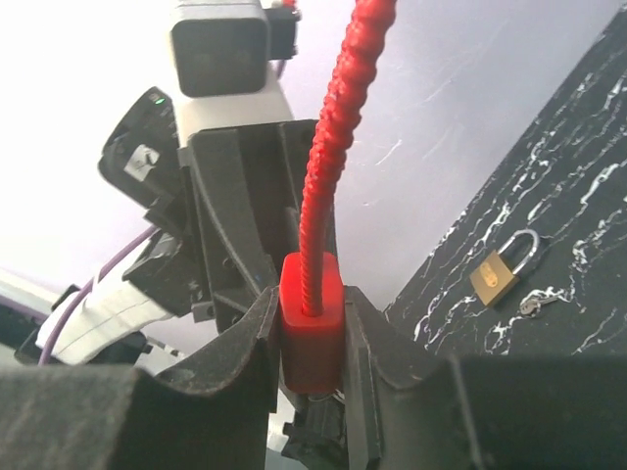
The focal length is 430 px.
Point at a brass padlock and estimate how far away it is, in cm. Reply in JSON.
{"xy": [493, 278], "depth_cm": 51.2}
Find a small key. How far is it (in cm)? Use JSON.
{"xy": [530, 305], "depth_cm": 45.7}
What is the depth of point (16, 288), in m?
0.76
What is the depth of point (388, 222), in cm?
76.0
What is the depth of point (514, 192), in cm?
58.9
